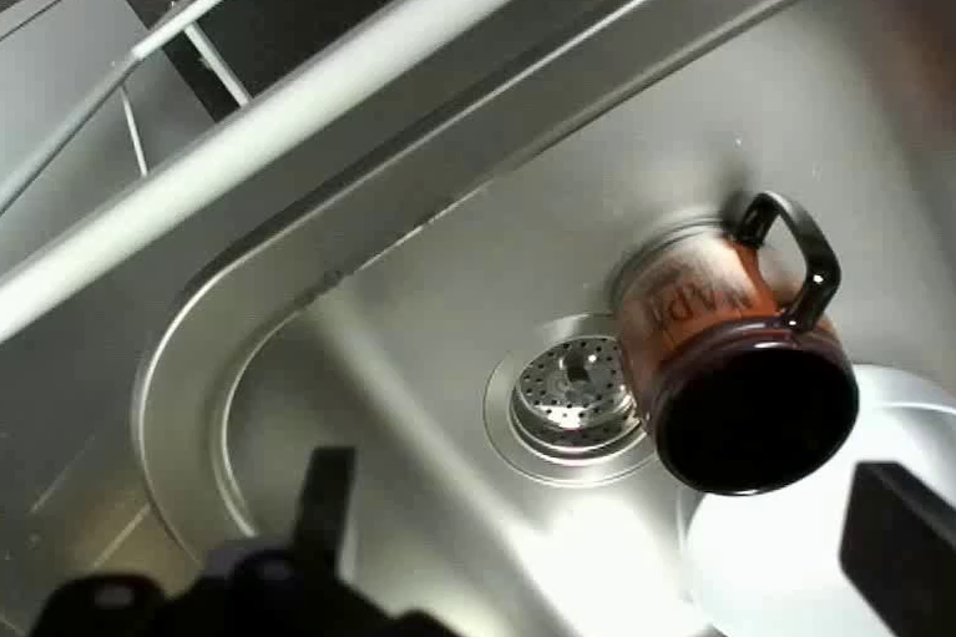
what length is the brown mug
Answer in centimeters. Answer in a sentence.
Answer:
I'd put the brown mug at 13.0 cm.
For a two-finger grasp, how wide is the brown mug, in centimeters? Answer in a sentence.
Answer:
I'd say 8.4 cm.
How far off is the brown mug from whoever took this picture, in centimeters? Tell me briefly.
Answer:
Approximately 39.0 cm.
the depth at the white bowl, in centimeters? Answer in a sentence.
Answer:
I'd say 53.4 cm.
